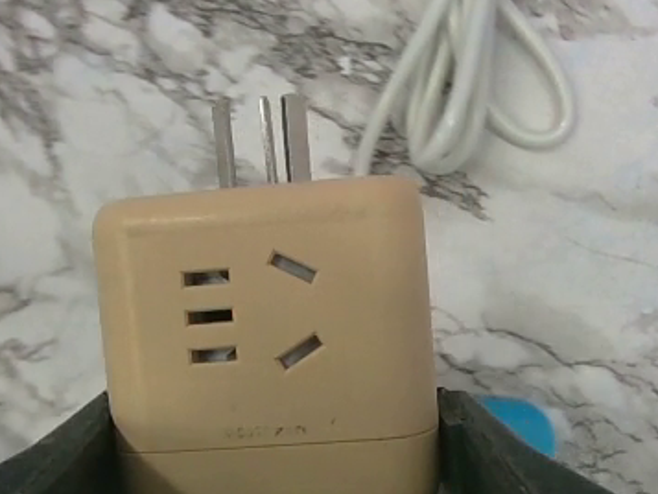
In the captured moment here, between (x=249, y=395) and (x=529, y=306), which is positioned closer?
(x=249, y=395)

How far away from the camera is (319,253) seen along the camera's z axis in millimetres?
116

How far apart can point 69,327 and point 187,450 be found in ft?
0.801

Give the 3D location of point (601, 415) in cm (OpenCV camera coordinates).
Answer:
(10.9, 6.8, 28.4)

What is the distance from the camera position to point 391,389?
0.116 meters

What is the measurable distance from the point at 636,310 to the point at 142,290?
9.03 inches

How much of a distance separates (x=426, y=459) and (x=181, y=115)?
25.7cm

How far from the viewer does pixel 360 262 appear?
0.116 metres

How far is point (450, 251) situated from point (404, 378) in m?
0.194

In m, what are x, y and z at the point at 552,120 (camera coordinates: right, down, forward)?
(0.092, -0.052, 0.304)

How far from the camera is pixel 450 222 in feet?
1.010

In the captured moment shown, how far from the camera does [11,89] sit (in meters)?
0.363

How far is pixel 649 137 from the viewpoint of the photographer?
0.969 feet

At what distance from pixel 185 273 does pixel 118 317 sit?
13 mm

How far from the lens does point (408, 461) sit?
11.7 cm

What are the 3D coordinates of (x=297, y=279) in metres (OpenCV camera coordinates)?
(-0.005, 0.005, 0.116)

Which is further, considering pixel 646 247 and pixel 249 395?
pixel 646 247

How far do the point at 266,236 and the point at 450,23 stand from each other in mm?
206

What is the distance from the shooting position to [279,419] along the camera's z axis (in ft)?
0.381

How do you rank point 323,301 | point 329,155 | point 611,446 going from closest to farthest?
point 323,301, point 611,446, point 329,155

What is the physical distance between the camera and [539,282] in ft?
0.973

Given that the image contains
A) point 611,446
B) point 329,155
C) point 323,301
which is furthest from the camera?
point 329,155

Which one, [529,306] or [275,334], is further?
[529,306]
